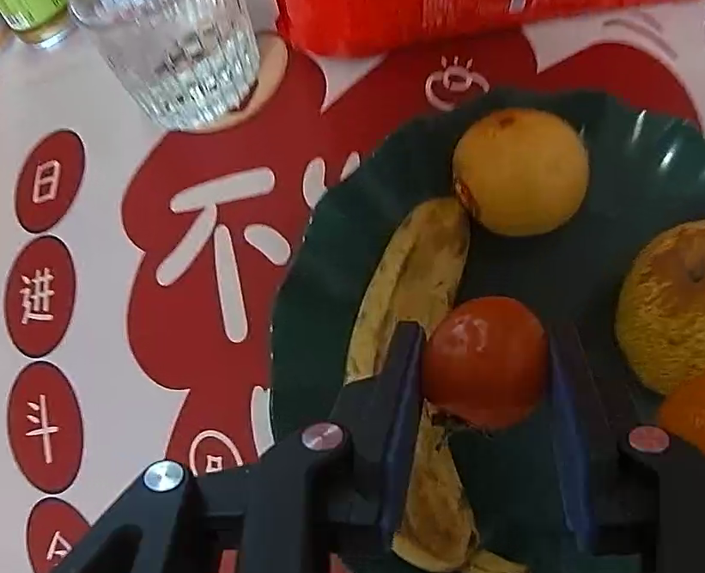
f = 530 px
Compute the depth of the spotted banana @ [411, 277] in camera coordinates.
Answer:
18.4cm
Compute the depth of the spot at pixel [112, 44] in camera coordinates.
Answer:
19.5cm
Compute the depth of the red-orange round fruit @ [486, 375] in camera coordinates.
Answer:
10.6cm
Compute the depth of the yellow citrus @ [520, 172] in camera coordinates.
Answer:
17.6cm
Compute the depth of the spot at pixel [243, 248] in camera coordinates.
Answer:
23.3cm
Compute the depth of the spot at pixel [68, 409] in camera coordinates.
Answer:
22.2cm
